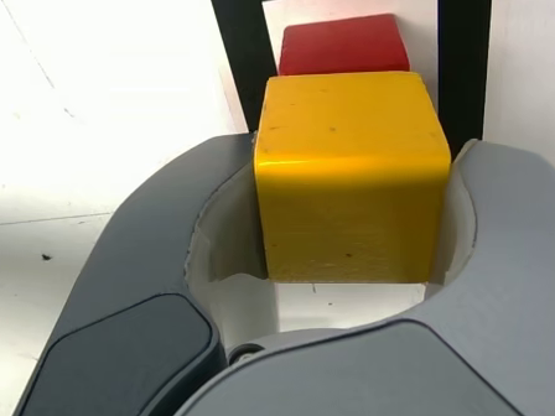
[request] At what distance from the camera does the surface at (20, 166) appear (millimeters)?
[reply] 232
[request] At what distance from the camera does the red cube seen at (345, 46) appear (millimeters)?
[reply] 154
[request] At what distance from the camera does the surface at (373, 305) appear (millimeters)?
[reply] 288
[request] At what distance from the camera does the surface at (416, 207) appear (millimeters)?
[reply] 101
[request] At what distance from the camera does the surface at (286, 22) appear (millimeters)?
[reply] 176
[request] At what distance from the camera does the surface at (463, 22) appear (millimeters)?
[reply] 172
